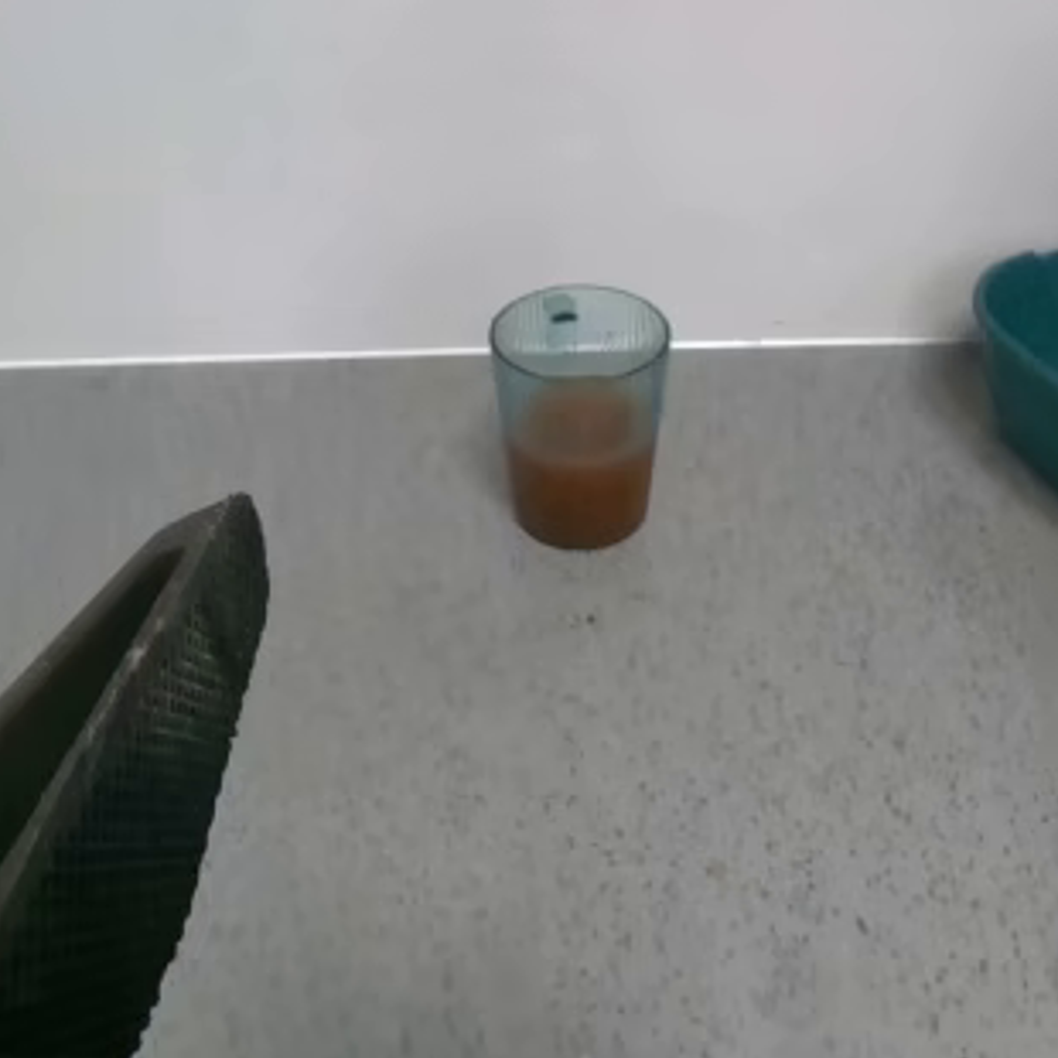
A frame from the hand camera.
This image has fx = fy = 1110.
**The cup — how wide is it in reality? A rough figure will do. Say it as you would aloud.**
Seven centimetres.

**How wide do my fingers need to spread to hold the reddish-brown liquid? A rough figure will do. Say it as you would aloud.**
Seven centimetres.

**How far does the cup extend at its longest? A rough figure will do. Say it as you would aloud.**
Thirteen centimetres.

